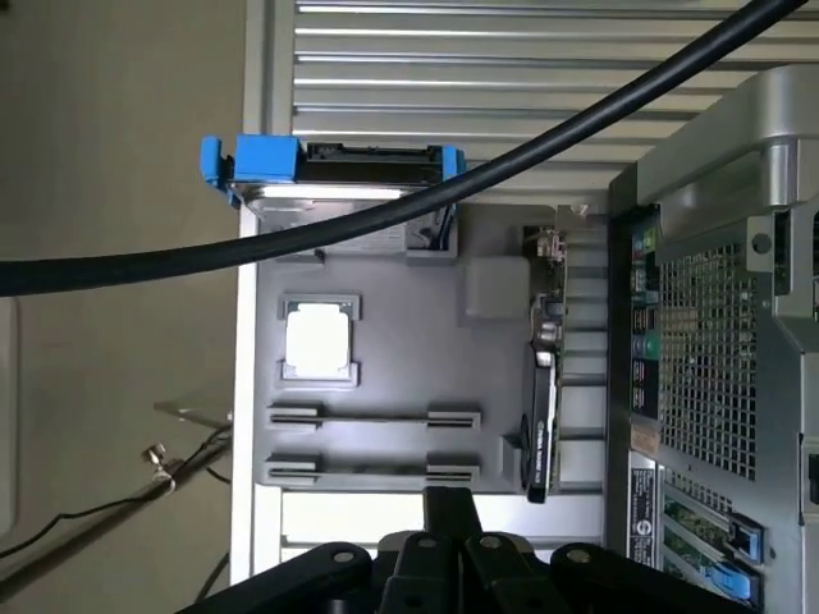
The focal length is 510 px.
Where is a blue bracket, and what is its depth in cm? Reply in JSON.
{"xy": [265, 159], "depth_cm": 21.4}
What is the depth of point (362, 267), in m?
0.365
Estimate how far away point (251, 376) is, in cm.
36.7
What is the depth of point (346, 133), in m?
0.381
